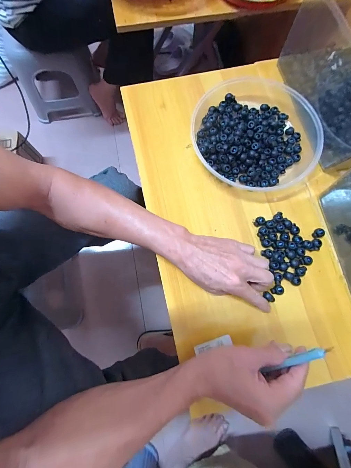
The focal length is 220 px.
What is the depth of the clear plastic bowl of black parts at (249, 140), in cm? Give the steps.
Opposite edges: (190, 134), (323, 134)
Physical span ≈ 23.9 cm
Apparent span = 323 − 190 = 133 px
Depth = focal length × physical span ÷ apparent span = 220 × 23.9 ÷ 133 = 39.5 cm
